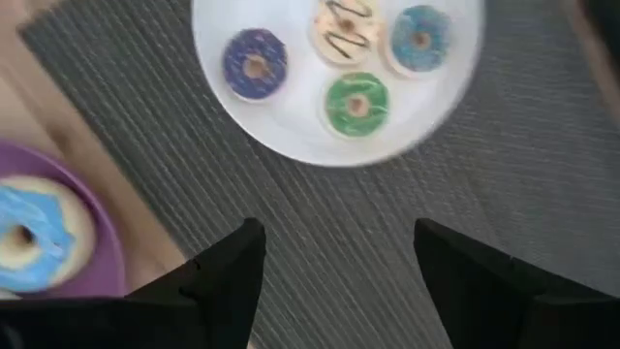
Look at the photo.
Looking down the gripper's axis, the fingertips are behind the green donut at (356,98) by 13 centimeters.
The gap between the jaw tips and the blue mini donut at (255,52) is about 15 centimeters.
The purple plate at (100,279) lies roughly 22 centimeters from the fingertips.
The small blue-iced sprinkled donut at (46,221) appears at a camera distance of 21 centimeters.
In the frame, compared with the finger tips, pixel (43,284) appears lower.
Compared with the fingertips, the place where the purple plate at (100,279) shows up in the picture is lower.
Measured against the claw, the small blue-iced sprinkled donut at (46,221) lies left.
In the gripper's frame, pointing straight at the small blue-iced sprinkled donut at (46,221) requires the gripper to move down.
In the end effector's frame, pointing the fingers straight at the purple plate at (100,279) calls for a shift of 17 centimeters to the left and 10 centimeters down.
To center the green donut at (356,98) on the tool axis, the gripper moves 2 centimeters to the right and 3 centimeters up.
